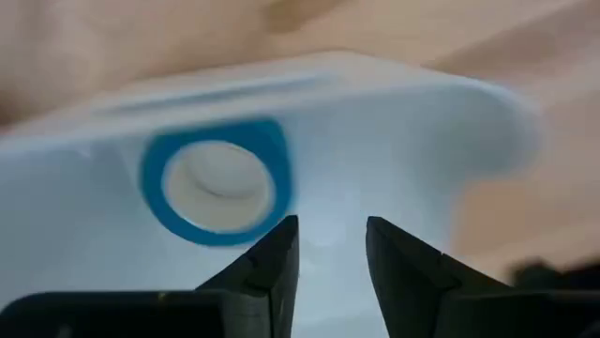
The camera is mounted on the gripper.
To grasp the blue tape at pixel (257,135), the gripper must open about 0.073 m.
